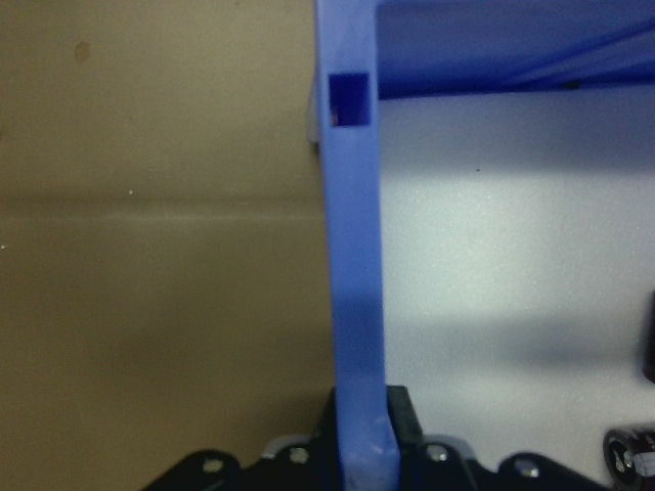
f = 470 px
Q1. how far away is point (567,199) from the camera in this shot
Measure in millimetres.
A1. 226 millimetres.

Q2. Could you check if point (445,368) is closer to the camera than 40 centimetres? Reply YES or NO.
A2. YES.

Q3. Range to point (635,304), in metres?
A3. 0.235 metres.

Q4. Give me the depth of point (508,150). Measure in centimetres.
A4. 22.2 centimetres.

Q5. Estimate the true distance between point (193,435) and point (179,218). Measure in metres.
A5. 0.126 metres.

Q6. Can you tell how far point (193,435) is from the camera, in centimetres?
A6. 27.3 centimetres.

